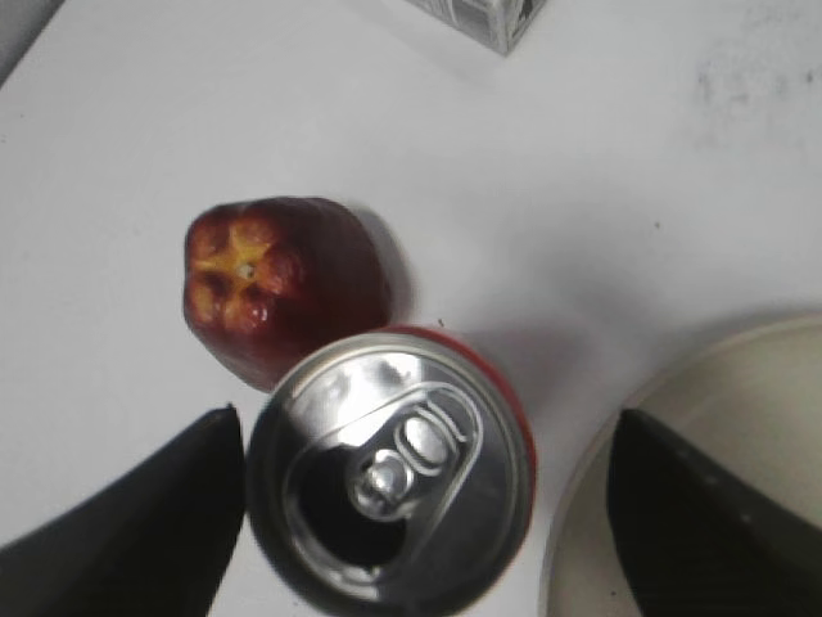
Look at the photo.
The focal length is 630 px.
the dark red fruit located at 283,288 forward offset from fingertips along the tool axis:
7.7 cm.
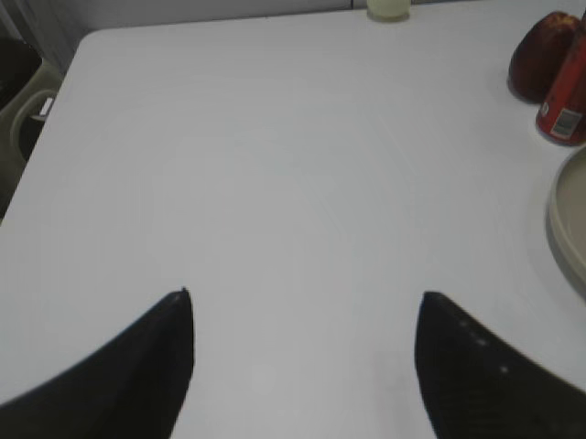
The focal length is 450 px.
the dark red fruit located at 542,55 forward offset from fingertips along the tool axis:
37.1 cm.
